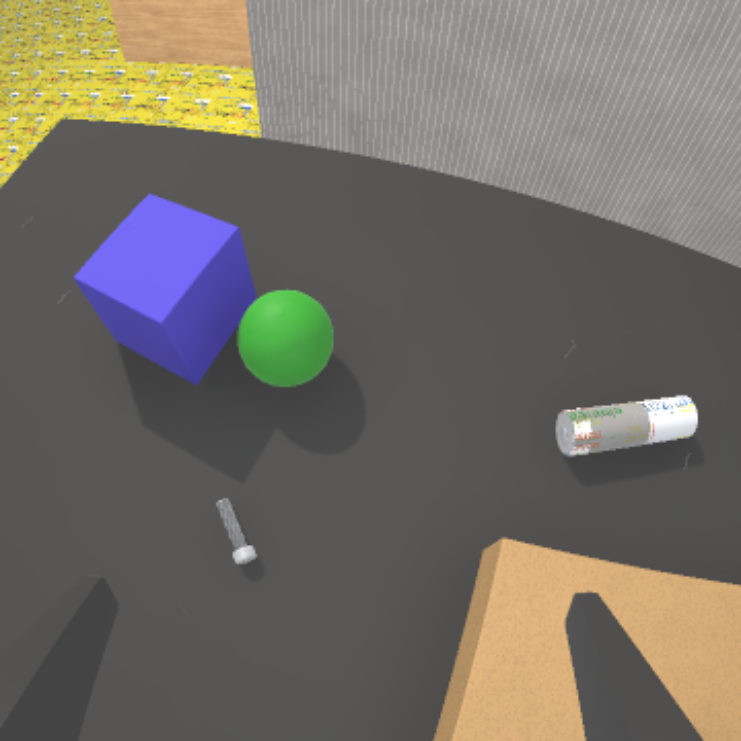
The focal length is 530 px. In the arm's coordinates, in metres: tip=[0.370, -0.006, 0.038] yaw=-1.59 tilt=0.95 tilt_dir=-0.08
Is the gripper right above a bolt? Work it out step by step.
Bolt: at (235, 534)
Where the gripper would land if lowered straight down: (343, 618)
Offset right in the image ≈ -0.046 m
Offset up in the image ≈ 0.032 m
Image right, in the arm's axes = (cos(yaw), sin(yaw)) = (cos(-1.59), sin(-1.59)) = (-0.019, -1.000)
Image up, in the arm's axes = (-sin(yaw), cos(yaw)) = (1.000, -0.019)
Move = offset right * image right + offset up * image up = -0.046 * (-0.019, -1.000) + 0.032 * (1.000, -0.019) = (0.033, 0.045) m
New position = tip + move = (0.370, -0.006) + (0.033, 0.045) = (0.403, 0.039) m
Distance to move = sqrt(0.033^2 + 0.045^2) = 0.056 m
Lined up (within 0.02 m)? 0.056 >= 0.02, so no
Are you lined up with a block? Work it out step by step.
Block: at (171, 285)
Where the gripper would land if lowered straight down: (343, 618)
Offset right in the image ≈ -0.074 m
Offset up in the image ≈ 0.120 m
Image right, in the arm's axes = (cos(yaw), sin(yaw)) = (cos(-1.59), sin(-1.59)) = (-0.019, -1.000)
Image up, in the arm's axes = (-sin(yaw), cos(yaw)) = (1.000, -0.019)
Move = offset right * image right + offset up * image up = -0.074 * (-0.019, -1.000) + 0.120 * (1.000, -0.019) = (0.121, 0.072) m
New position = tip + move = (0.370, -0.006) + (0.121, 0.072) = (0.491, 0.066) m
Distance to move = sqrt(0.121^2 + 0.072^2) = 0.141 m
Lined up (within 0.02 m)? 0.141 >= 0.02, so no
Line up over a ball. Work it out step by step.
Ball: at (285, 338)
Where the gripper would land if lowered straight down: (343, 618)
Offset right in the image ≈ -0.027 m
Offset up in the image ≈ 0.106 m
Image right, in the arm's axes = (cos(yaw), sin(yaw)) = (cos(-1.59), sin(-1.59)) = (-0.019, -1.000)
Image up, in the arm's axes = (-sin(yaw), cos(yaw)) = (1.000, -0.019)
Move = offset right * image right + offset up * image up = -0.027 * (-0.019, -1.000) + 0.106 * (1.000, -0.019) = (0.107, 0.025) m
New position = tip + move = (0.370, -0.006) + (0.107, 0.025) = (0.477, 0.019) m
Distance to move = sqrt(0.107^2 + 0.025^2) = 0.110 m
Already lined up (within 0.02 m)? 0.110 >= 0.02, so no
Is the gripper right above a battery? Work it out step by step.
Battery: at (624, 425)
Where the gripper would land if lowered straight down: (343, 618)
Offset right in the image ≈ 0.122 m
Offset up in the image ≈ 0.080 m
Image right, in the arm's axes = (cos(yaw), sin(yaw)) = (cos(-1.59), sin(-1.59)) = (-0.019, -1.000)
Image up, in the arm's axes = (-sin(yaw), cos(yaw)) = (1.000, -0.019)
Move = offset right * image right + offset up * image up = 0.122 * (-0.019, -1.000) + 0.080 * (1.000, -0.019) = (0.078, -0.124) m
New position = tip + move = (0.370, -0.006) + (0.078, -0.124) = (0.448, -0.130) m
Distance to move = sqrt(0.078^2 + (-0.124)^2) = 0.146 m
Lined up (within 0.02 m)? 0.146 >= 0.02, so no
